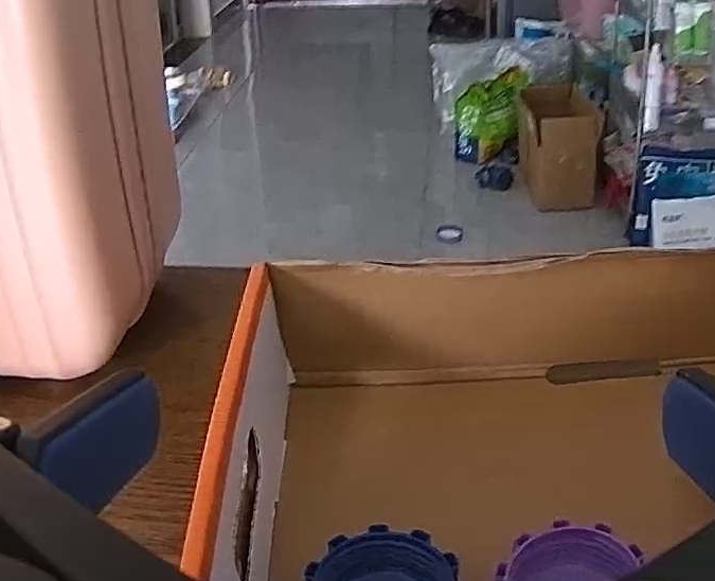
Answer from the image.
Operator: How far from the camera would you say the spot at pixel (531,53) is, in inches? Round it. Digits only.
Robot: 97
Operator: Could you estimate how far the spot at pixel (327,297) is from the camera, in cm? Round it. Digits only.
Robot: 36
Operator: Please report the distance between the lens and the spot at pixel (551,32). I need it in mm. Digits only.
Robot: 2548
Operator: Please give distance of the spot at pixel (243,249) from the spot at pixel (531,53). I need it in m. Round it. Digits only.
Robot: 1.16
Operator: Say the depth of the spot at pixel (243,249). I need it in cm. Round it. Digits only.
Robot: 208
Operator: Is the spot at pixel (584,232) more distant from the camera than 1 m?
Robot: Yes.
